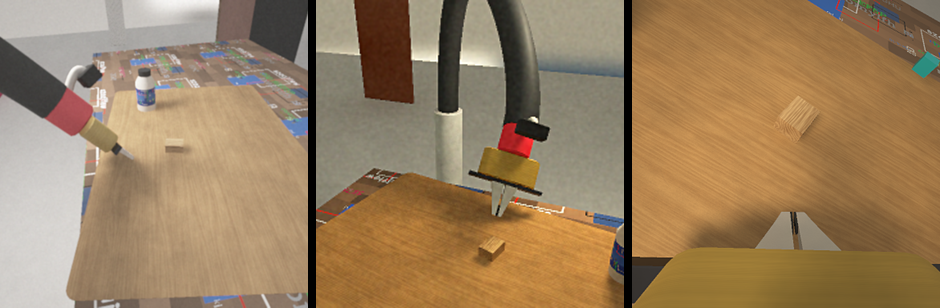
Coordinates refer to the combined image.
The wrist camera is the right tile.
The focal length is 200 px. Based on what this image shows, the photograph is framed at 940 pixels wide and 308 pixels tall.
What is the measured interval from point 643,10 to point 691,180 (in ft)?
0.614

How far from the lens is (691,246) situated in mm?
120

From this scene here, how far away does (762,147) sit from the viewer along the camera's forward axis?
0.169 metres

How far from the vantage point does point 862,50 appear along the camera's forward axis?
0.305 metres

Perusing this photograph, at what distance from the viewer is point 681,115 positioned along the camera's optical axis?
0.159 m

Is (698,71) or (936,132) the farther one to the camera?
(936,132)

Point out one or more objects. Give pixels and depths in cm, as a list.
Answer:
- block (795,119): 17.3 cm

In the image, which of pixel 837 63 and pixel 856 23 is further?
pixel 856 23

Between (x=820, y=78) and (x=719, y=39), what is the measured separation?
0.386 feet

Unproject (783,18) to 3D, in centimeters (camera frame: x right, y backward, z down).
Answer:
(-0.3, -27.8, -18.5)

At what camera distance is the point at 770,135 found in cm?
17.7

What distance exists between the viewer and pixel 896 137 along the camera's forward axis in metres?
0.230

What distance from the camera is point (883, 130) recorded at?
22.9 centimetres

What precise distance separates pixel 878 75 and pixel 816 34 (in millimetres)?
103

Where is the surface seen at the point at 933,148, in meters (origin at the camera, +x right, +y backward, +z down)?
(0.175, -0.243, -0.006)

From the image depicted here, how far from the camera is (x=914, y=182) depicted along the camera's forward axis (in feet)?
0.672

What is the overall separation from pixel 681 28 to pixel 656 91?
0.287ft

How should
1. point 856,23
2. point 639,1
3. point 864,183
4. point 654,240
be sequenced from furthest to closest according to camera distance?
point 856,23, point 639,1, point 864,183, point 654,240
